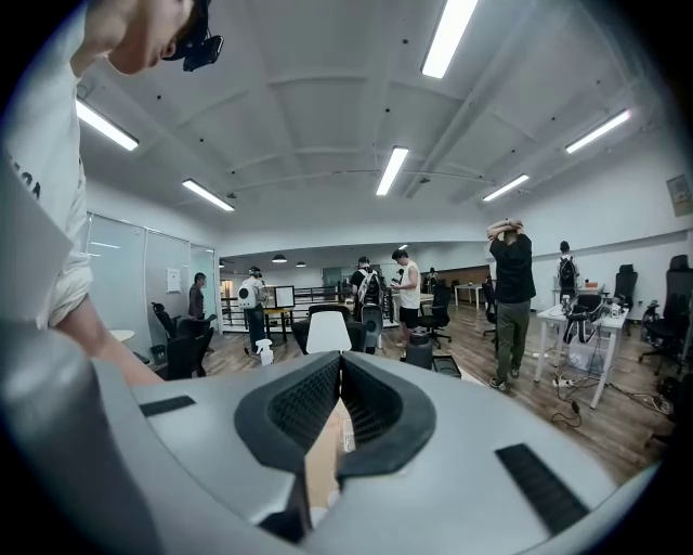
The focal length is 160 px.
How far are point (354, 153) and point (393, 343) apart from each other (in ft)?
12.404

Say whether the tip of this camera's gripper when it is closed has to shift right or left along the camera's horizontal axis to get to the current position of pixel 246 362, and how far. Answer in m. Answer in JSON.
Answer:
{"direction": "left", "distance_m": 1.651}

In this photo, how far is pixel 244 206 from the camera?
401.5 centimetres

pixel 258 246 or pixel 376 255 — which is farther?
pixel 376 255

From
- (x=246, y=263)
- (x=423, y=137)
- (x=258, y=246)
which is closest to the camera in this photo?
(x=423, y=137)

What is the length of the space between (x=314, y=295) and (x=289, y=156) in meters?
3.892

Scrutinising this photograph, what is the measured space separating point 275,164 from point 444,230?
4.470 meters

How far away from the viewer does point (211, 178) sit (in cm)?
274.7

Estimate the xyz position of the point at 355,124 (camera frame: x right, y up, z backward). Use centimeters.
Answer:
(18.4, 241.0, -211.2)

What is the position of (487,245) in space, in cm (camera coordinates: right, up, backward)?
(462.3, 88.7, -426.1)

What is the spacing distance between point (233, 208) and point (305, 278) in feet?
10.442

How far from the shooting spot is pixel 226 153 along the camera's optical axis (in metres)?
2.282

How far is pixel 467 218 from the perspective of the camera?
4.058 metres

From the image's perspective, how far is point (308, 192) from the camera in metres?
4.042

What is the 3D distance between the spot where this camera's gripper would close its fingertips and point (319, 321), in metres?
0.682

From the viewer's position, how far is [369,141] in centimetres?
248.0

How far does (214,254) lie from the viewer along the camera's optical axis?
3808mm

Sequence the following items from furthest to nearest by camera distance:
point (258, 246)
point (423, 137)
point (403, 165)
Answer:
point (258, 246)
point (403, 165)
point (423, 137)

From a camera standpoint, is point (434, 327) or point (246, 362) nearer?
point (246, 362)

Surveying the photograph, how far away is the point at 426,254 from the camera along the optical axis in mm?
5307

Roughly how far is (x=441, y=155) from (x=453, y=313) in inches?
167.81

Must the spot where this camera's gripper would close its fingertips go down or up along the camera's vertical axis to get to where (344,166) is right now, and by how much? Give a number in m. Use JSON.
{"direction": "up", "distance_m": 2.360}

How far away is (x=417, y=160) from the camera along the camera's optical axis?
2.859 m

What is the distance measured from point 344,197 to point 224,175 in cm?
292.5

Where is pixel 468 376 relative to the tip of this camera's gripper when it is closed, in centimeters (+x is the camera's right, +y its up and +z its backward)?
(60.9, -45.1, -49.9)

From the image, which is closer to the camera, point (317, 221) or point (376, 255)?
point (317, 221)

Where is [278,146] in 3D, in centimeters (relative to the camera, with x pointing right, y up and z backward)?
(-121.3, 233.7, -247.9)
